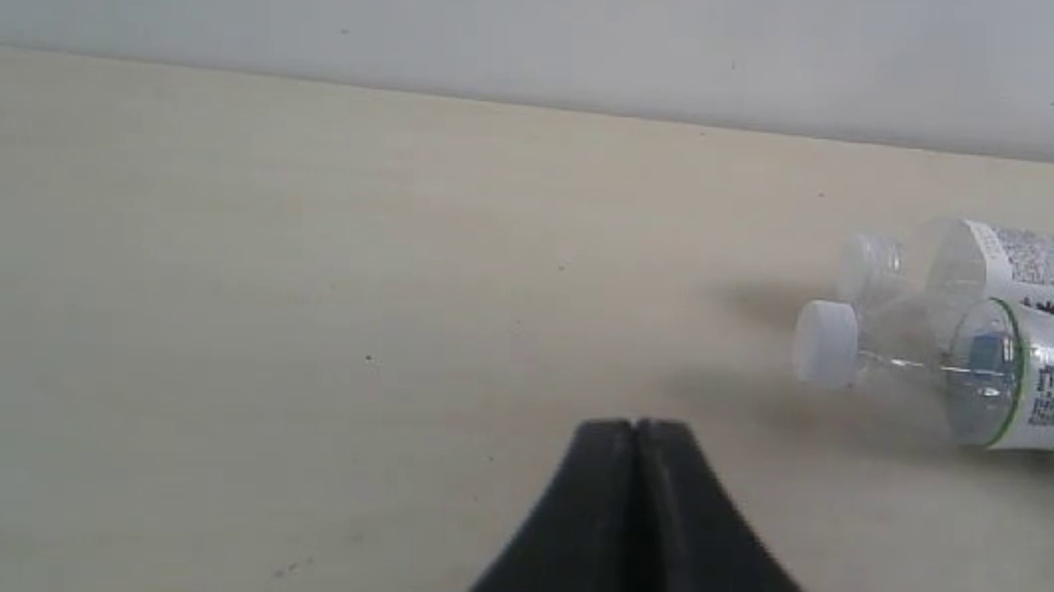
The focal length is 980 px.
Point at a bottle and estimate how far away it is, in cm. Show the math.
Position in the image: (1023, 376)
Edges: (1026, 447), (1046, 315)
Apparent size = sqrt((1046 - 1026)^2 + (447 - 315)^2) = 134 px
Real size ≈ 6.0 cm
Depth = focal length * real size / apparent size = 980 * 6.0 / 134 = 43.9 cm
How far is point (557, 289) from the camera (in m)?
0.495
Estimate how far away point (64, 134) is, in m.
0.517
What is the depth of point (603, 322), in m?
0.481
